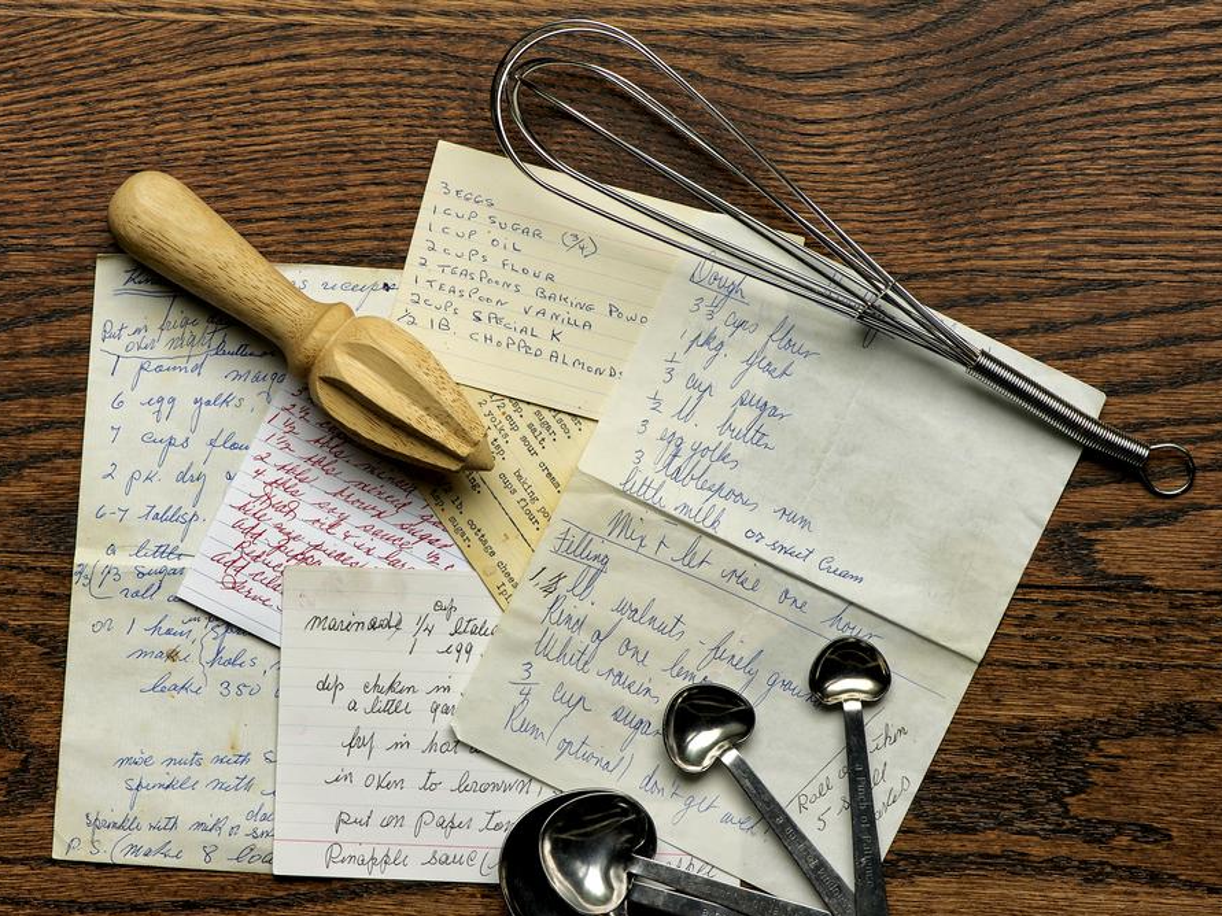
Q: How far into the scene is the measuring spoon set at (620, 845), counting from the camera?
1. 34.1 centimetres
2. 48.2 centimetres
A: 2. 48.2 centimetres
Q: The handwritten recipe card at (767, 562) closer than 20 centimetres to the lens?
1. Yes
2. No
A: 2. No
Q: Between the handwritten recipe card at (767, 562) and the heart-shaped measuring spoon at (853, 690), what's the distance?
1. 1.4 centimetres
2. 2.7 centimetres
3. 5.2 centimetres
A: 3. 5.2 centimetres
